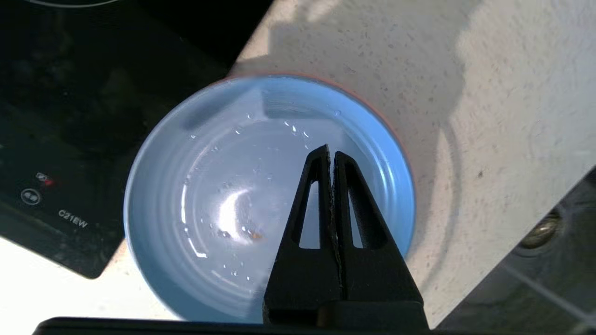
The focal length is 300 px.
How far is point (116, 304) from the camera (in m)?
0.260
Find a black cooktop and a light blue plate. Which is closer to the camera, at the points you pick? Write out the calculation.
Black cooktop: pixel (102, 66), depth ≈ 19.9 cm
Light blue plate: pixel (216, 171), depth ≈ 22.2 cm
Comparison: 19.9 < 22.2
Closer to the camera: black cooktop
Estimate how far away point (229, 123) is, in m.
0.205
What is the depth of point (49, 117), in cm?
20.6
